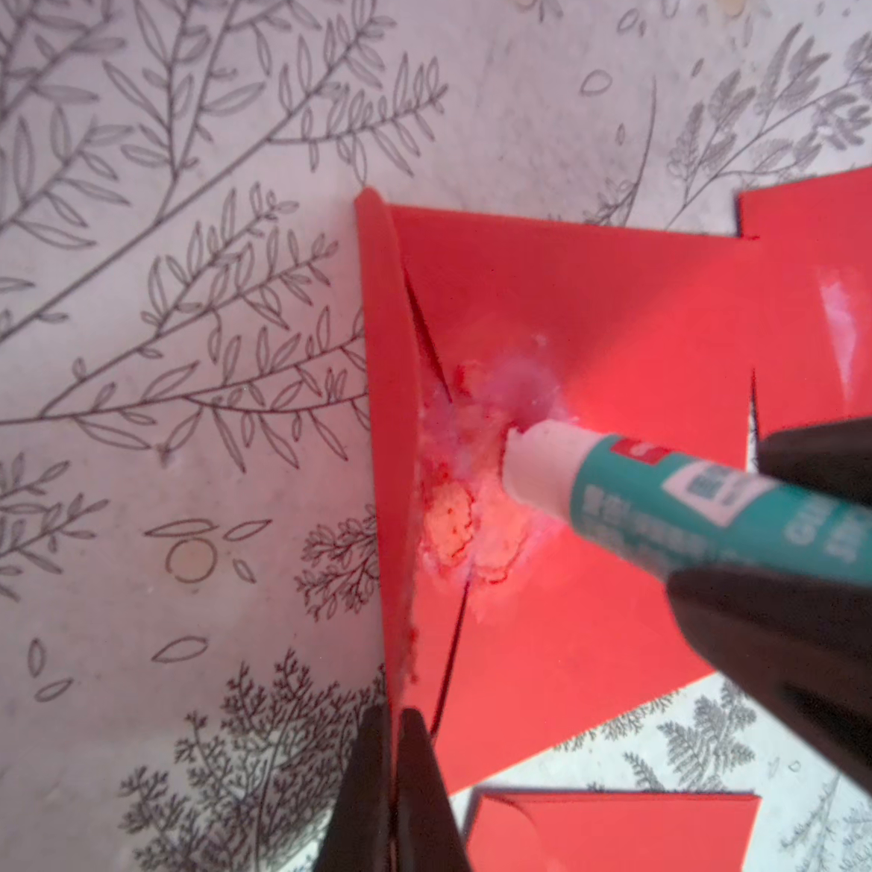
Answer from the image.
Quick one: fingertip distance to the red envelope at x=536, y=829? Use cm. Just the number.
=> 4.5
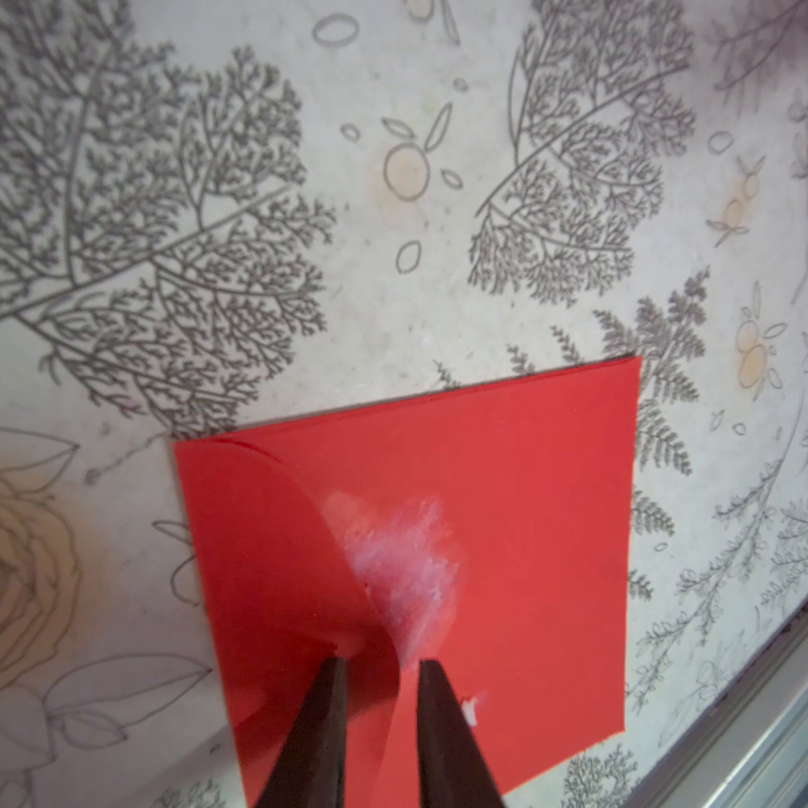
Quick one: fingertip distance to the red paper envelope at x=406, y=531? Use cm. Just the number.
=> 2.8
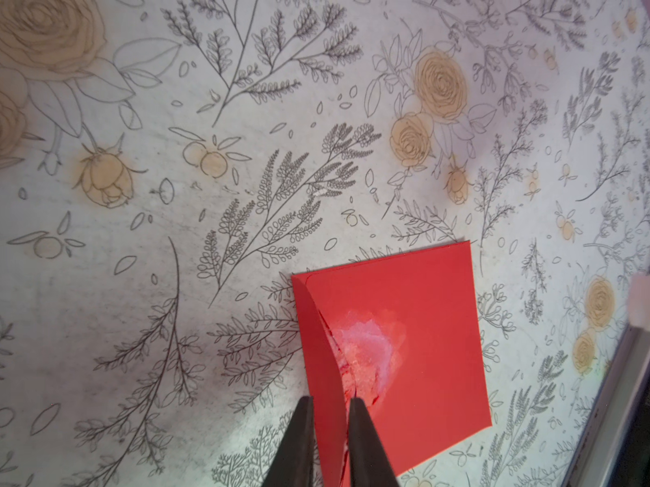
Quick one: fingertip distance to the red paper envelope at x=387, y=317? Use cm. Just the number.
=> 5.2
